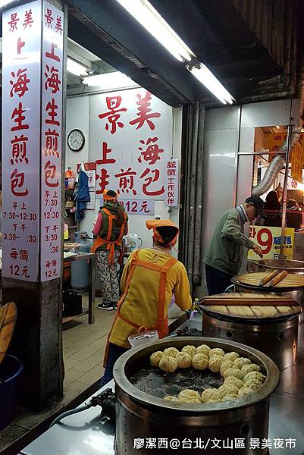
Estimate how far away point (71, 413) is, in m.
1.611
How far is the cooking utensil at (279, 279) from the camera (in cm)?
275.8
